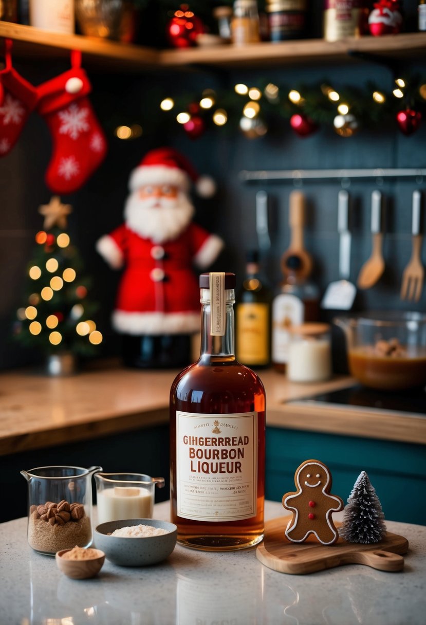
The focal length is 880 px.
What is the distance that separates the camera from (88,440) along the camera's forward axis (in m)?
1.88

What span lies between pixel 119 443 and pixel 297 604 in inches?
44.2

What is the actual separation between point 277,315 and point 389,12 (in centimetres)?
82

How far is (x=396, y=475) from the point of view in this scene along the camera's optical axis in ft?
6.17

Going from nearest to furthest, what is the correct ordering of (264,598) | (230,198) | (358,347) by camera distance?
(264,598) → (358,347) → (230,198)

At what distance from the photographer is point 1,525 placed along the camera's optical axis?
114cm

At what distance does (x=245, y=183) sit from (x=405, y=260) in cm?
55

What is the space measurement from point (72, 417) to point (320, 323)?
2.95 feet

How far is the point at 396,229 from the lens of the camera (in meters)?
2.34

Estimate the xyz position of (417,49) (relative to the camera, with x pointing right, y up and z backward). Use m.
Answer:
(0.48, 0.62, -2.08)

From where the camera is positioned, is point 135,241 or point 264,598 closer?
point 264,598

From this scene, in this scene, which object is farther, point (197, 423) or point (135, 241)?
point (135, 241)

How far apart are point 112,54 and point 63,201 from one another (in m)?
0.45

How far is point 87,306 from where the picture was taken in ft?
7.79

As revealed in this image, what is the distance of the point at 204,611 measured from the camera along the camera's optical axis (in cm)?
86

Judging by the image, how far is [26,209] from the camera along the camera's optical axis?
7.82ft

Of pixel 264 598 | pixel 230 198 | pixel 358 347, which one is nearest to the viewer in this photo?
pixel 264 598

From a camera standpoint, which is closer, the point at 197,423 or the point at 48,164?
the point at 197,423

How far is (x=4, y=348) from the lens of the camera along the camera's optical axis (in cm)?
237

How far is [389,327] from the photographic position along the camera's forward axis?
2111 mm

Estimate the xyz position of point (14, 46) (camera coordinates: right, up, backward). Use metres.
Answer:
(-0.47, 0.63, -2.09)

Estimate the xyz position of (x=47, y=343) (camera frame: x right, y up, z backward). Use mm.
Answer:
(-435, -82, -2320)

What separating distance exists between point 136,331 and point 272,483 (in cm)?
61
